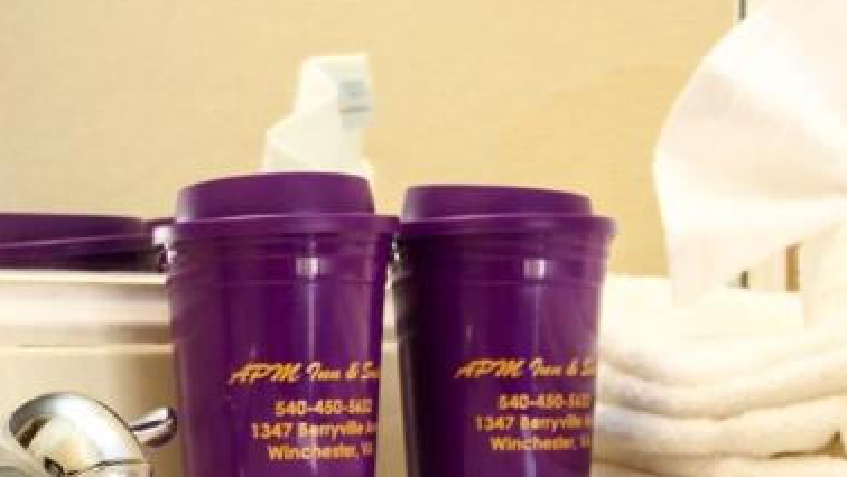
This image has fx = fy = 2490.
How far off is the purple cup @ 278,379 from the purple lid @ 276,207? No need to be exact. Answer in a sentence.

It's about 0.07 m.

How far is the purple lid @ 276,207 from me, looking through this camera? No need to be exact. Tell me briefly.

0.95 m or so.

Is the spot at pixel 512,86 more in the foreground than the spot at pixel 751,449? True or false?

false

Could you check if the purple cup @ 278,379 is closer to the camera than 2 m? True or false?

true

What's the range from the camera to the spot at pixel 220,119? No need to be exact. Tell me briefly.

Roughly 1.13 m from the viewpoint.

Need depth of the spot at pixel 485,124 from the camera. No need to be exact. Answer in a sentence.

It's 1.26 m away.

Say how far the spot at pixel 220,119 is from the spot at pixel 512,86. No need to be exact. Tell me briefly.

Roughly 0.21 m.

